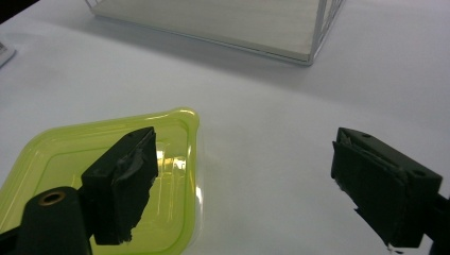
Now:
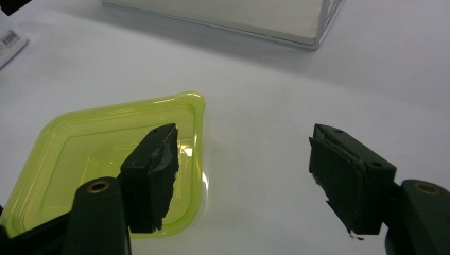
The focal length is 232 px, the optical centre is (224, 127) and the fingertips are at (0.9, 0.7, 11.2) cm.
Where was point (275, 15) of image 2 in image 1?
[269, 31]
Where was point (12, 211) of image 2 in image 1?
out of view
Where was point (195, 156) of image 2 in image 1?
[189, 172]
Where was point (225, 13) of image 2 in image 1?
[219, 28]
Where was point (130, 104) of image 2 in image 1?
[120, 120]
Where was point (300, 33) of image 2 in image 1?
[295, 49]
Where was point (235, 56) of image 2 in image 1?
[229, 71]
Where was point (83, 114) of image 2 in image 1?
[70, 130]
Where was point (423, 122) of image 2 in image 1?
[423, 140]
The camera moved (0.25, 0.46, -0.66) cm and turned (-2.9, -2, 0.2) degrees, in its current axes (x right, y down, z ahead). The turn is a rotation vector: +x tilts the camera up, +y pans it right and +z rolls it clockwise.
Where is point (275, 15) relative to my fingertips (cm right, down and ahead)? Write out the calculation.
Same point in image 1: (269, 31)
Lens distortion: small
Without the rotation = (269, 31) rotated by (2.9, 2, -0.2) degrees = (278, 16)
Disparity in x = 278 - 275 = 3 px, too small to triangulate
Depth: about 28.5 cm
Right of the camera = (x - centre x) * depth / focal length = (275 - 224) * 28.5 / 232 = 6.3 cm
Down from the camera = (y - centre y) * depth / focal length = (15 - 127) * 28.5 / 232 = -13.8 cm
From the fingertips = (right, down, depth) - fingertips = (6.3, -13.8, 28.5) - (0.9, 0.7, 11.2) = (5.4, -14.5, 17.3) cm
Between the fingers? no
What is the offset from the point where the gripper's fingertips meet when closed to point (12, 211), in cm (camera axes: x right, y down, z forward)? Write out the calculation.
Same point in image 1: out of view, so can't triangulate
Depth: about 16.9 cm
Right of the camera: about -15.6 cm
Down from the camera: about 6.2 cm
From the fingertips = (right, down, depth) - fingertips = (-15.6, 6.2, 16.9) - (0.9, 0.7, 11.2) = (-16.5, 5.5, 5.7) cm
Between the fingers? no
